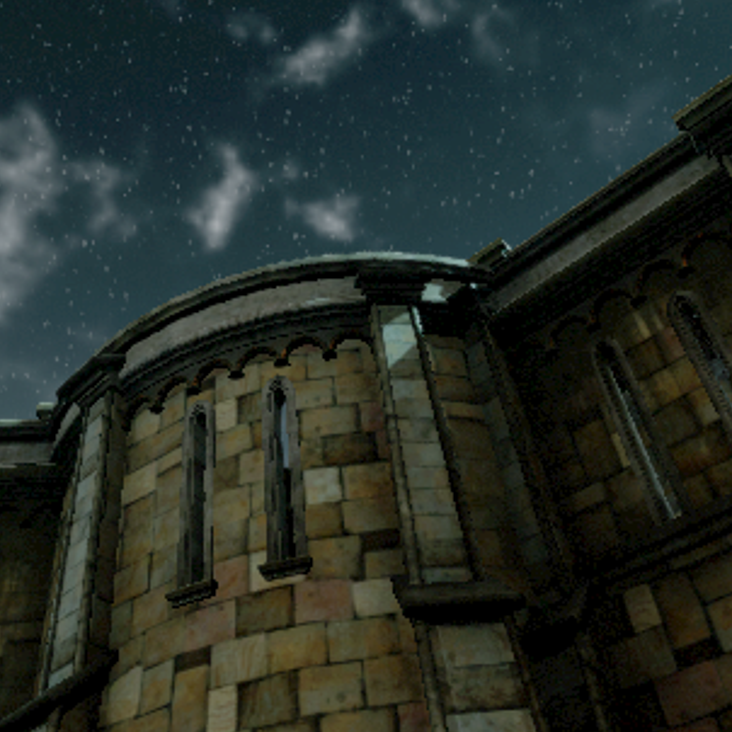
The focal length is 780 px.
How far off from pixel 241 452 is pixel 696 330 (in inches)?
269

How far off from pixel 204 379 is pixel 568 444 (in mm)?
4433

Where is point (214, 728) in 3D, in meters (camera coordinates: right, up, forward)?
(-1.32, -3.18, 6.53)

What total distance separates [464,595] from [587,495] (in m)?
2.24

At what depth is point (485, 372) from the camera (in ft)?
30.6

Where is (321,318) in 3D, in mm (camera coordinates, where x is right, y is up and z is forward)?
(-545, 537, 9639)

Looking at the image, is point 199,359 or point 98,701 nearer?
point 98,701

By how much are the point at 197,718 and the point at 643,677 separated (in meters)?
3.97

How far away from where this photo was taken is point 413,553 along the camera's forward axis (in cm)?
710

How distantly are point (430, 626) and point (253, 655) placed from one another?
1727mm

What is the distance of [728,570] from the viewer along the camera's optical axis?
262 inches

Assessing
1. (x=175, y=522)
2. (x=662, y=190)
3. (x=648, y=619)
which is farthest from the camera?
(x=662, y=190)

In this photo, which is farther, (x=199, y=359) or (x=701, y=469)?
(x=199, y=359)

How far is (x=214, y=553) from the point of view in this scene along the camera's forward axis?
7.85 metres

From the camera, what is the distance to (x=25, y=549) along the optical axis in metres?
10.4

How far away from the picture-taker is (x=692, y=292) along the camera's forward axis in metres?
8.44

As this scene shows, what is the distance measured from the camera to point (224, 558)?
7.77 metres

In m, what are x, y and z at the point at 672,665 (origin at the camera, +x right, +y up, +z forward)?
(2.67, -2.62, 6.49)

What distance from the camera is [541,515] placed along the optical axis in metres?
7.75

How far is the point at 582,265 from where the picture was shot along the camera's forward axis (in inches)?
366

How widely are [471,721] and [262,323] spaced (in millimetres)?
5487

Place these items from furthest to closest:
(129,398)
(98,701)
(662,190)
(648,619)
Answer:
(129,398)
(662,190)
(98,701)
(648,619)

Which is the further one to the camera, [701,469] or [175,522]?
[175,522]
